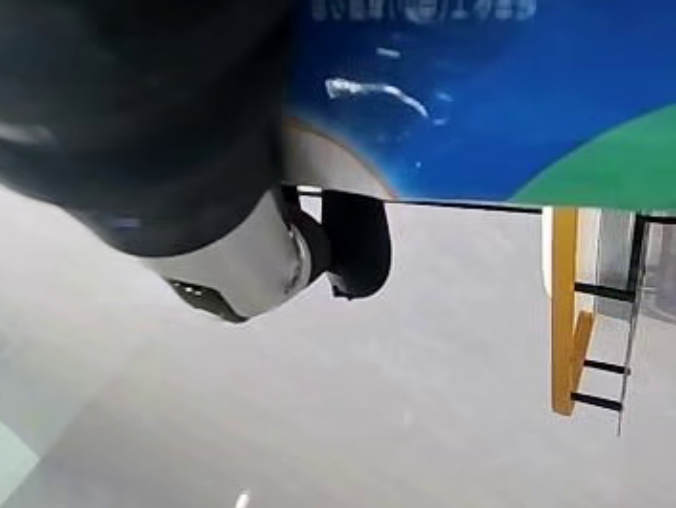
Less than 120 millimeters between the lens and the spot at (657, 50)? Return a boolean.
True
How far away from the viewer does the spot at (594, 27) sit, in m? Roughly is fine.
0.07 meters or so.
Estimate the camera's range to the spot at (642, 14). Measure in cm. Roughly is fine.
I'd estimate 7 centimeters.
